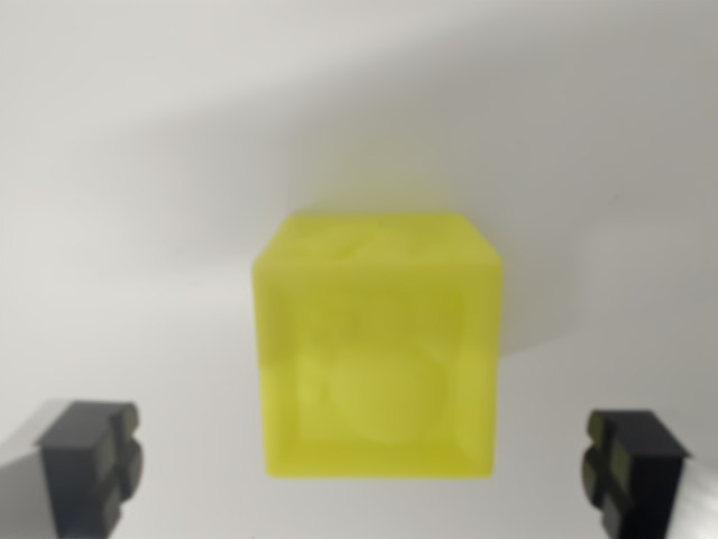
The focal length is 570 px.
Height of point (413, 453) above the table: 5.2 centimeters
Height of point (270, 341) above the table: 5.2 centimeters
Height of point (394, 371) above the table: 5.1 centimeters
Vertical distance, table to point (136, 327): 0.0 centimeters
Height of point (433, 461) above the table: 5.2 centimeters
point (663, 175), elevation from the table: 0.0 centimeters
